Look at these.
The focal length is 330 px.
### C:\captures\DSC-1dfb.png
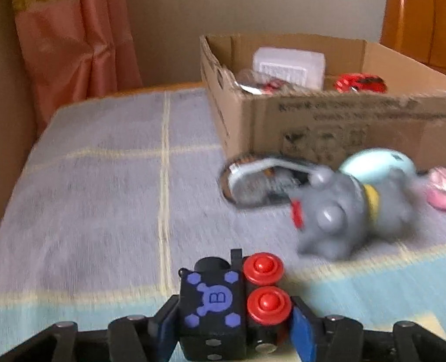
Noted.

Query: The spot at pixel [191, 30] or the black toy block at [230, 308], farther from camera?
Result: The spot at pixel [191, 30]
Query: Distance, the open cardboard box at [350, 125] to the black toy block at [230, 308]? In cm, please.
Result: 15.3cm
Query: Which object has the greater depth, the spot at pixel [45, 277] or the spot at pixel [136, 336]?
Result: The spot at pixel [45, 277]
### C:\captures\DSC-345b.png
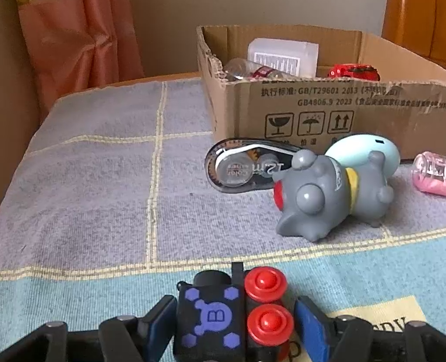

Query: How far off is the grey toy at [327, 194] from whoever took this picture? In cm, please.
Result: 17.7cm
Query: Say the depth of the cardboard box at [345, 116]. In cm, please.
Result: 22.1cm
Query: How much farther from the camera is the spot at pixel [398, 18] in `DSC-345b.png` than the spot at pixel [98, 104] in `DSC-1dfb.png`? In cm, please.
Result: 31.0cm
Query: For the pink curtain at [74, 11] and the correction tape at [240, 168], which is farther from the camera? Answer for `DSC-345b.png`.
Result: The pink curtain
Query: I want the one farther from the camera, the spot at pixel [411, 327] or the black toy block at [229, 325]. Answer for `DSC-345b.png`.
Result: The black toy block at [229, 325]
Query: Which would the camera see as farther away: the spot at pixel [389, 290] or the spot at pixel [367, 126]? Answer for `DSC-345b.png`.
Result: The spot at pixel [367, 126]
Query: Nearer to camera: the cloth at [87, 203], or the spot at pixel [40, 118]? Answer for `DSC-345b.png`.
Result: The cloth at [87, 203]
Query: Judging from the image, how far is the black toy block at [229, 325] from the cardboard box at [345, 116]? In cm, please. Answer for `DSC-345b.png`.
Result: 17.1cm
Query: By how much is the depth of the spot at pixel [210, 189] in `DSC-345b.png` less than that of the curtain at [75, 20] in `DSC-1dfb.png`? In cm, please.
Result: 27.1cm
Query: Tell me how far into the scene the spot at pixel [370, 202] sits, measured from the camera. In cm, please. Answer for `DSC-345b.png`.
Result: 18.0cm
